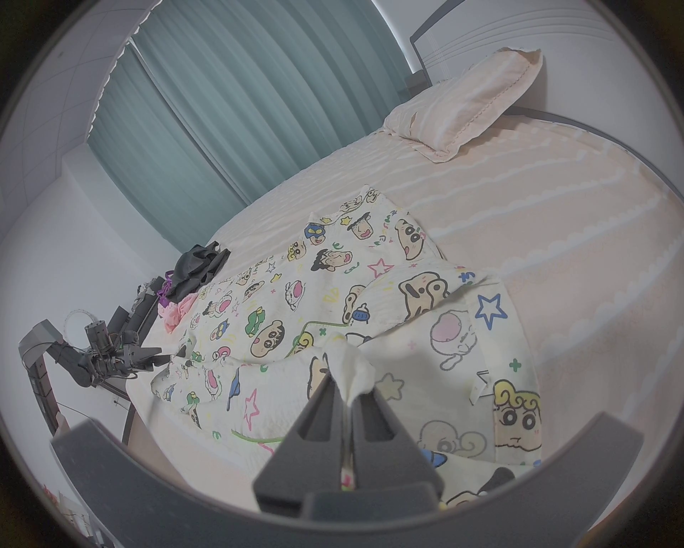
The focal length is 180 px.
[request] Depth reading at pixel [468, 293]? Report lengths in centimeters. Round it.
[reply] 13 cm.
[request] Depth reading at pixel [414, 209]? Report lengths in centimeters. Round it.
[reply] 25 cm.
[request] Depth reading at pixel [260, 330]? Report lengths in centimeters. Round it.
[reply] 23 cm.
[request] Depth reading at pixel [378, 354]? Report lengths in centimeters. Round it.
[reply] 14 cm.
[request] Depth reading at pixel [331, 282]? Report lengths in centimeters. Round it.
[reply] 23 cm.
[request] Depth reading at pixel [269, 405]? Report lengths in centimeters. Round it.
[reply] 10 cm.
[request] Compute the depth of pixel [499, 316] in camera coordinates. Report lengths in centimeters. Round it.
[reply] 10 cm.
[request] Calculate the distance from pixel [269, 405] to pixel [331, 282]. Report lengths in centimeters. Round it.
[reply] 15 cm.
